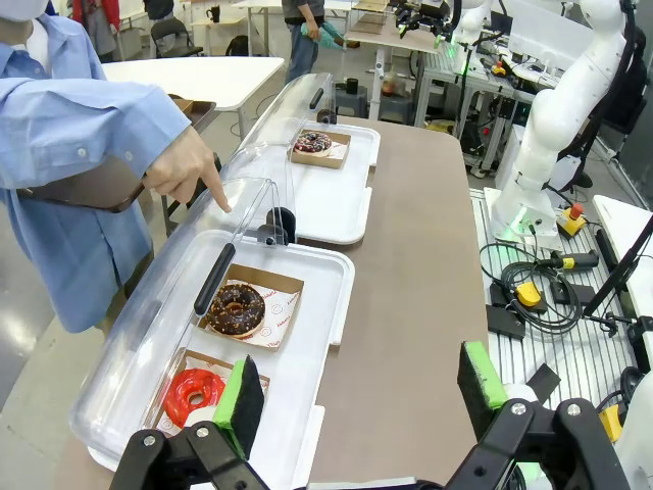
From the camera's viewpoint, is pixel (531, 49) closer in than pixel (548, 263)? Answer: Nope.
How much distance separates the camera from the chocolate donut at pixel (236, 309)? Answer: Approx. 21.6 inches.
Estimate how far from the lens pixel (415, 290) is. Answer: Approx. 24.9 inches.
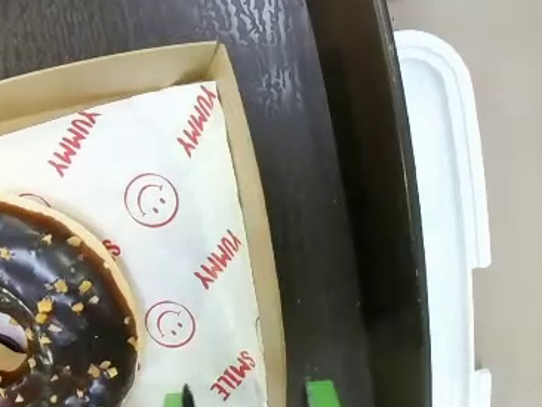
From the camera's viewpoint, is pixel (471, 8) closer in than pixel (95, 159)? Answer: Nope.
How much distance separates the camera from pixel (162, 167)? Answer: Approx. 6.1 inches.
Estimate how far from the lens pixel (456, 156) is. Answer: Approx. 14.7 inches.
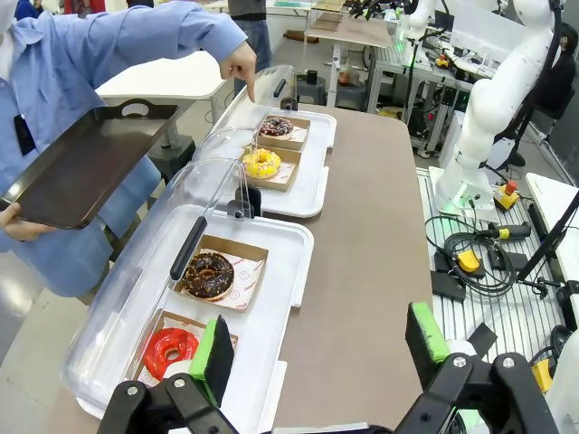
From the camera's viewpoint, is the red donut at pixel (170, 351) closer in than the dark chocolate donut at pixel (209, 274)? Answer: Yep.
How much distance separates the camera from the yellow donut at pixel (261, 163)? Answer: Approx. 30.9 inches.
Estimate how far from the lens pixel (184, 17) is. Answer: Approx. 18.3 inches.
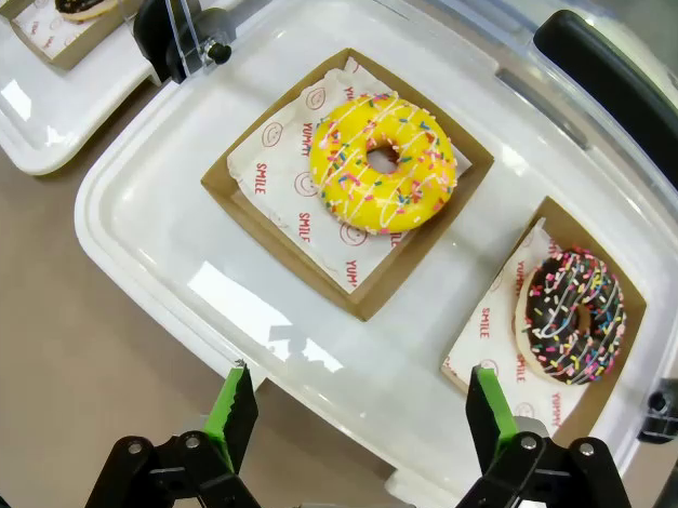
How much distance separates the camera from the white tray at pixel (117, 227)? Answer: Approx. 9.1 inches.
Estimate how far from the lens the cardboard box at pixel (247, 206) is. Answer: Approx. 9.9 inches.
